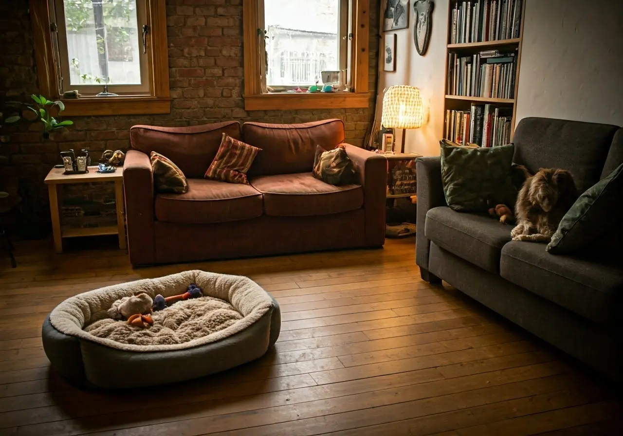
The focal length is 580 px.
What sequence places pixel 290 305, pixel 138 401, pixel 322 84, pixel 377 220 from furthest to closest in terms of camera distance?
pixel 322 84
pixel 377 220
pixel 290 305
pixel 138 401

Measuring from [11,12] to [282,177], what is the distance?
7.72 feet

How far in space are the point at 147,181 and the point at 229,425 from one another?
1.99 metres

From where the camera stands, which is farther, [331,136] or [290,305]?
[331,136]

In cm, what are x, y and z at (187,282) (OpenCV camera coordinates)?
(-66, 34, 308)

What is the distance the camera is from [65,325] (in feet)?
7.86

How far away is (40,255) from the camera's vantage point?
403 centimetres

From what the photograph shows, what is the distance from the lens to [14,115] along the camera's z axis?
14.5 feet

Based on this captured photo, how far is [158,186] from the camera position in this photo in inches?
149

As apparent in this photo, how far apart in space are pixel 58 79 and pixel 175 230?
1743 millimetres

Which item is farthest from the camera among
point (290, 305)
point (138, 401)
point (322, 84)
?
point (322, 84)

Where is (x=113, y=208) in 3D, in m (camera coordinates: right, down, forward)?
(-1.64, -0.08, 4.79)

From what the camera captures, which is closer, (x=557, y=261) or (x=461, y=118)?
(x=557, y=261)

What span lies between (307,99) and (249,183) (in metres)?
1.23

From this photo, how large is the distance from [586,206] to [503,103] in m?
1.65

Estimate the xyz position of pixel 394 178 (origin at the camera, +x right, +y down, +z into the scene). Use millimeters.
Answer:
(663, -317, 4637)

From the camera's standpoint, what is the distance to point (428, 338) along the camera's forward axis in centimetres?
282

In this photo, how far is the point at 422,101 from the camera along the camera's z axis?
4656 millimetres

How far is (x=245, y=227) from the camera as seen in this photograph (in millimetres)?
3904

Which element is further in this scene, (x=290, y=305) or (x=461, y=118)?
(x=461, y=118)

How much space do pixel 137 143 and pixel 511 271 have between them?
2.86 m

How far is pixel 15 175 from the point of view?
4562mm

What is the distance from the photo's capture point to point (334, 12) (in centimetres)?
512
